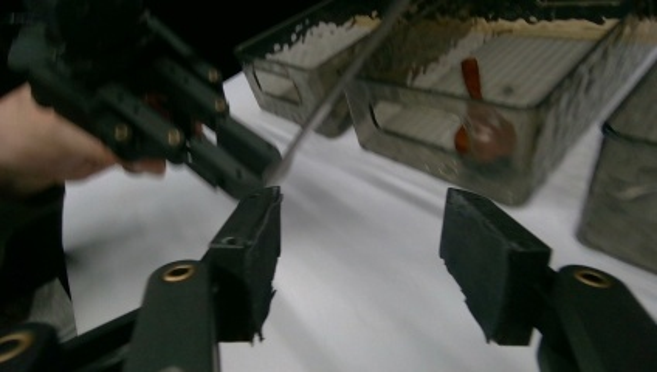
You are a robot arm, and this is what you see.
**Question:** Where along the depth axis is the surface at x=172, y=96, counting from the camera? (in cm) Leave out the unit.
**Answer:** 18.6

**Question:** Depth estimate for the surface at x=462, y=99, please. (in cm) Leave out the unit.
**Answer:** 19.1

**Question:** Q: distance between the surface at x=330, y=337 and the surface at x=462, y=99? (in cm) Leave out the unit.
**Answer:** 15.4

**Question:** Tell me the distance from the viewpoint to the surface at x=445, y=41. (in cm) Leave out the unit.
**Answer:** 34.5

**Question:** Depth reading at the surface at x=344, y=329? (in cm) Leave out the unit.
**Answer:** 19.2

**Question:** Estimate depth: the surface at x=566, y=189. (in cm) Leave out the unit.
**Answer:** 21.5

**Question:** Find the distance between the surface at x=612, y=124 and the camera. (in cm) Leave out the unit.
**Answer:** 14.6

